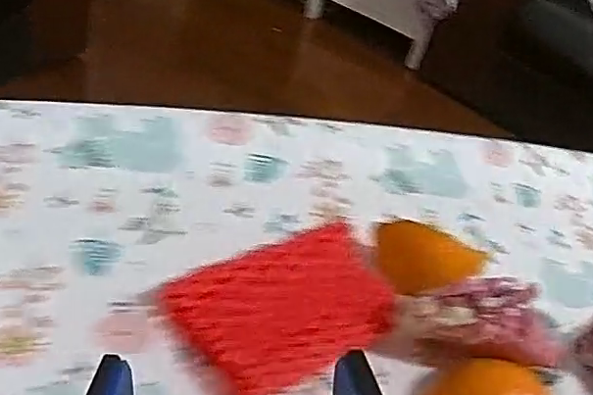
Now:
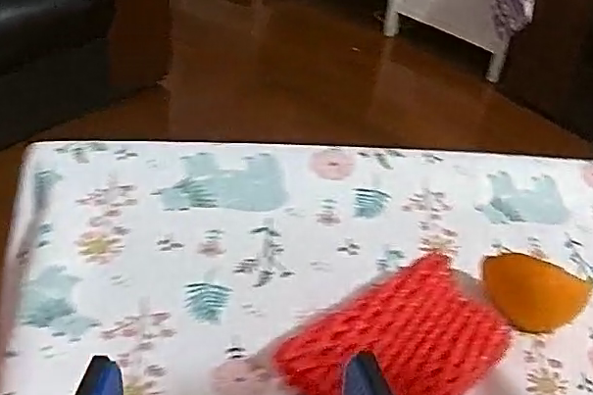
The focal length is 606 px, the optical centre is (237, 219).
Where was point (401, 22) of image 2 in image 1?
[323, 4]
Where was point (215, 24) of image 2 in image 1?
[137, 0]
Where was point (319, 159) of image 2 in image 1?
[215, 123]
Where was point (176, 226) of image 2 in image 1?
[71, 184]
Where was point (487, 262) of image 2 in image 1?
[380, 228]
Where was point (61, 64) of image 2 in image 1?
out of view
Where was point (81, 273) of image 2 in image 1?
out of view
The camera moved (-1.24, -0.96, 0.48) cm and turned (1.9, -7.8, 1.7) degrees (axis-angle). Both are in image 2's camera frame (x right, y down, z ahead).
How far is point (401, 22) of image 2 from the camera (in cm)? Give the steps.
In image 1: (323, 4)
Lens distortion: too large to triangulate
Depth ≈ 178.7 cm
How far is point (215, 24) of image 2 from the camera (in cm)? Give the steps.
In image 1: (137, 0)
Lens distortion: too large to triangulate
Depth ≈ 174.5 cm
